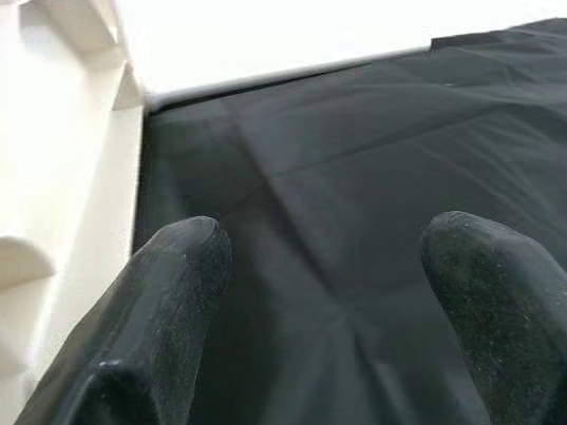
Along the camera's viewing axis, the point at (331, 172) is 34.3 centimetres out.
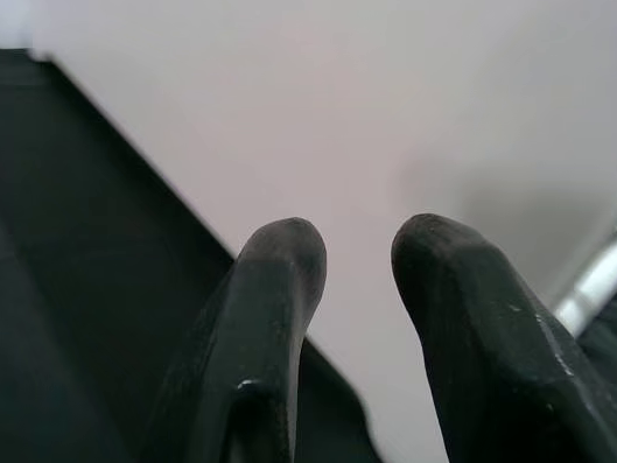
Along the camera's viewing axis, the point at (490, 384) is 5.8 centimetres out.
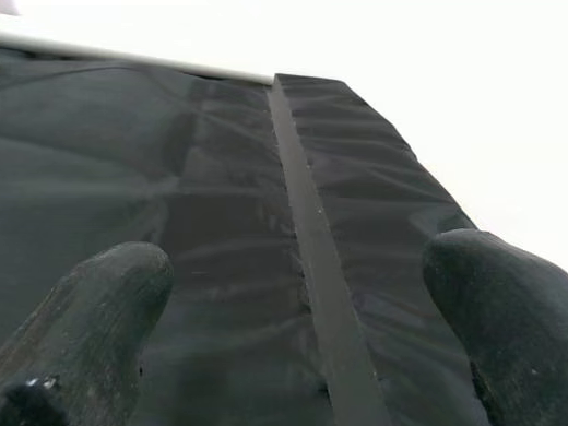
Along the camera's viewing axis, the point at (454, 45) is 57.8 centimetres out.
